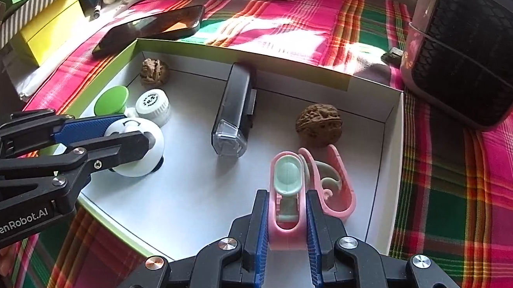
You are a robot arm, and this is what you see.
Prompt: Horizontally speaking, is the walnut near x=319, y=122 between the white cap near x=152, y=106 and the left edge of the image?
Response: no

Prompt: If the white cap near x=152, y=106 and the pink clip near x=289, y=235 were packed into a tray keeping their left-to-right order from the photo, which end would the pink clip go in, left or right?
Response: right

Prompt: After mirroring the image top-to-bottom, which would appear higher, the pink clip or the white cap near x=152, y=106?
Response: the pink clip

